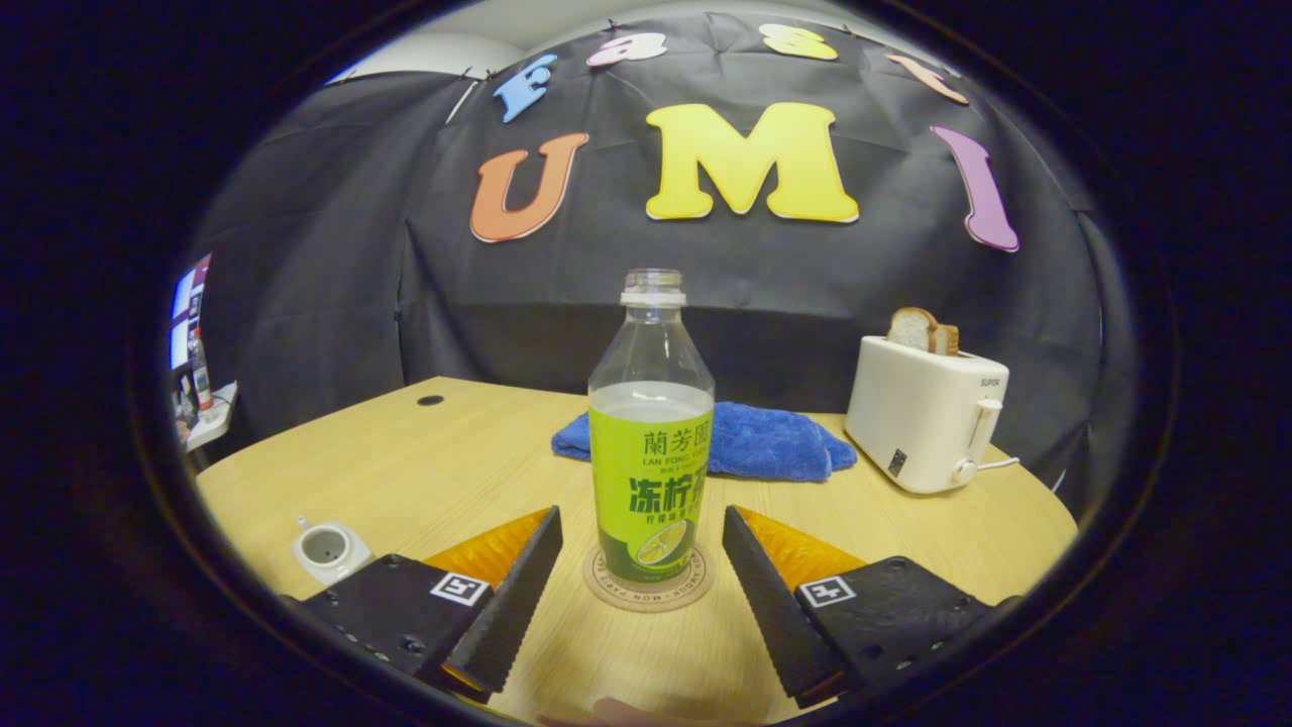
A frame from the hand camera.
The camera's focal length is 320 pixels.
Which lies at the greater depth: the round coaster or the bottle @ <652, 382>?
The round coaster.
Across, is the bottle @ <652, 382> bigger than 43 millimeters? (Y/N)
Y.
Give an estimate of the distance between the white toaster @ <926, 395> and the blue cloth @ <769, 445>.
194 millimeters.
